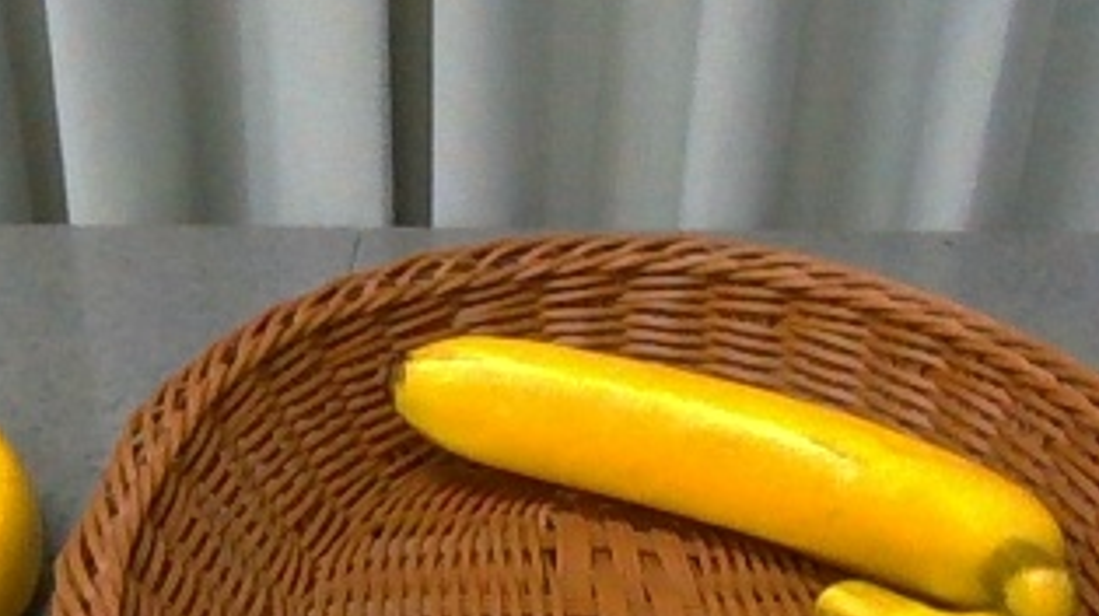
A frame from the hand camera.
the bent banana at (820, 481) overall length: 17.9 centimetres.
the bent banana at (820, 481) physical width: 3.8 centimetres.
